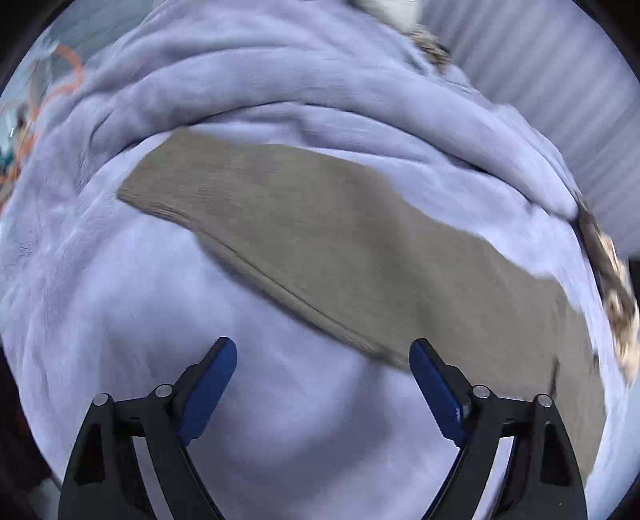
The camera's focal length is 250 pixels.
Which lies at a shorter distance from the camera: the spot at pixel (523,189) or the spot at pixel (293,177)?
Answer: The spot at pixel (293,177)
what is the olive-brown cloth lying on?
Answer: soft, pale lavender fabric
Can you tell if the spot at pixel (283,456) is closer to the camera than the spot at pixel (345,324)?
Answer: Yes
In this photo, does the spot at pixel (173,347) lie less than 2 inches from the point the shot was taken from?
Answer: No
the outstretched sleeve at (320,236) vs the blanket at (119,320), which is further away
Answer: The outstretched sleeve
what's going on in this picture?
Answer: a black two-fingered gripper with dark blue pads is held over a rumpled pile of soft, pale lavender fabric with a long olive-brown piece of cloth lying across it.
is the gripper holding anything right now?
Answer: no, its jaws are open and empty
